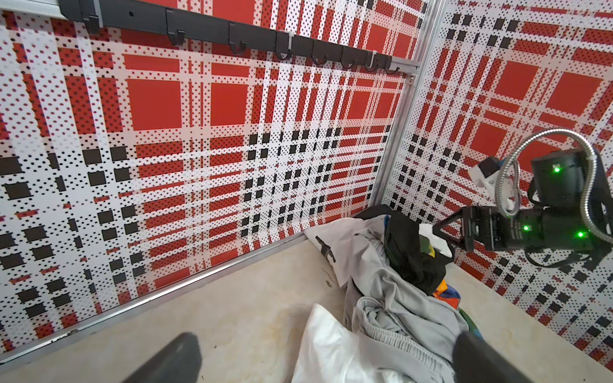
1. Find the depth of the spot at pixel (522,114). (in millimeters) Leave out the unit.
611
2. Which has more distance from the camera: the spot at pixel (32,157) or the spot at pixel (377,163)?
spot at pixel (377,163)
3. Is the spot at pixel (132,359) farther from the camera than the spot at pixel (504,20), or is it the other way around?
spot at pixel (504,20)
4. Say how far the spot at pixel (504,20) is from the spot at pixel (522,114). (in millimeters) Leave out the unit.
215
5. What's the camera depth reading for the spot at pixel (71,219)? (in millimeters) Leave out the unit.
425
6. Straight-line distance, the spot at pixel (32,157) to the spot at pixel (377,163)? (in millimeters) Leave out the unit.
806
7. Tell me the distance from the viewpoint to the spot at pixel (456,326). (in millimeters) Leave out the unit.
418
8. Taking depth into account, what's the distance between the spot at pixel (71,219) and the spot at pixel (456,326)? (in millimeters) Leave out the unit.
623
